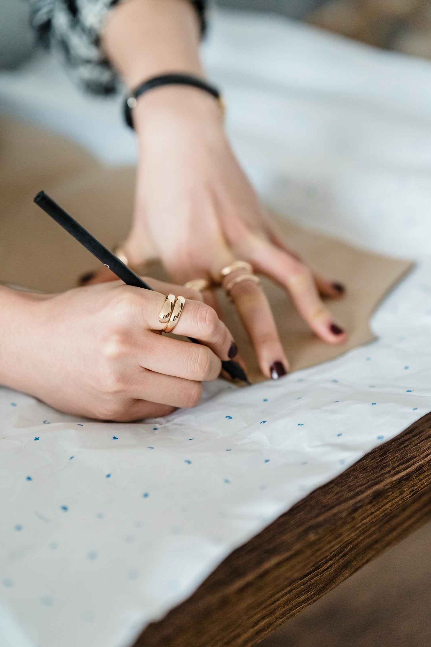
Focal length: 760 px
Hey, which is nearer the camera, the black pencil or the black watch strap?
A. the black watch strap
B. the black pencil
B.
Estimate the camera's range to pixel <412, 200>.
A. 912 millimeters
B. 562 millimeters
B.
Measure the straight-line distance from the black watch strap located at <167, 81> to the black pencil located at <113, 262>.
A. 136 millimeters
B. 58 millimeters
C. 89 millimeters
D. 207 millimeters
D.
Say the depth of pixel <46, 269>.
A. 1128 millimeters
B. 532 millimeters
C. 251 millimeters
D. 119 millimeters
B.
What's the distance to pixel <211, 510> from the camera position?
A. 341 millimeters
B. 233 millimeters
A.
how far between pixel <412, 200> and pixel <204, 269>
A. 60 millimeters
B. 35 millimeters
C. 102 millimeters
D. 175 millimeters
D.
